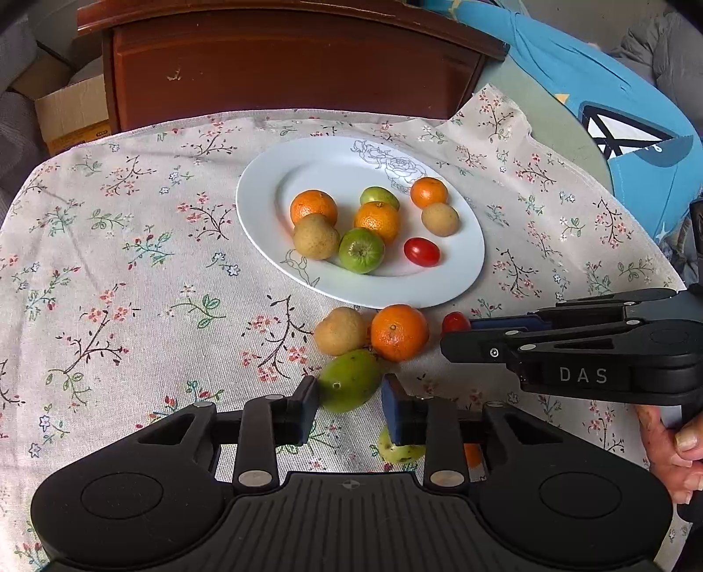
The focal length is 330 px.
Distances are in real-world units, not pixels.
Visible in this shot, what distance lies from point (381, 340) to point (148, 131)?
30.7 cm

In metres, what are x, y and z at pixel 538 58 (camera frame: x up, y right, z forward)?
(0.304, 0.229, 0.270)

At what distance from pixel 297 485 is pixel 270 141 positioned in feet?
1.01

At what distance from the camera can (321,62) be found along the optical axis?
276 millimetres

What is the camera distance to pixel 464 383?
192mm

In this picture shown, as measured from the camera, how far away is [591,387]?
0.10 metres

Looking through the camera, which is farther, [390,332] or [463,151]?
[463,151]

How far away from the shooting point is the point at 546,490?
0.163 feet

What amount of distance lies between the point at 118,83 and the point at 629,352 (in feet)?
1.34

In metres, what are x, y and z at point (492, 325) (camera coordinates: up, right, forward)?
(-0.013, 0.084, 0.184)

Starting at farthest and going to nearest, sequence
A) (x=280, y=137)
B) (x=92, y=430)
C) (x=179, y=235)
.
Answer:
(x=280, y=137) → (x=179, y=235) → (x=92, y=430)

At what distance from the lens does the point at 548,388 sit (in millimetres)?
112

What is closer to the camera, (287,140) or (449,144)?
(287,140)

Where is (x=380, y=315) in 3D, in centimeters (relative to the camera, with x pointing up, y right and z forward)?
(-0.6, 1.5, 18.2)

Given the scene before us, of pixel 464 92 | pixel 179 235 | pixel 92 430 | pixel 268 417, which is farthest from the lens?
pixel 464 92

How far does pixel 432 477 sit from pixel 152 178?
0.30 meters

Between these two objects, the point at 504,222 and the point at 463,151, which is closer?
the point at 504,222

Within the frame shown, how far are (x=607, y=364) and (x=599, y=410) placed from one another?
16.6 centimetres

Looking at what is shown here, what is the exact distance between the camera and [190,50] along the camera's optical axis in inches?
8.15

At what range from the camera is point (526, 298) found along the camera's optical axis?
24.7 centimetres

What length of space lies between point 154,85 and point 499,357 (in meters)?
0.36

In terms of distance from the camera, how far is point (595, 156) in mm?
259

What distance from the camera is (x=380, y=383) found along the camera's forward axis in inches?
6.58
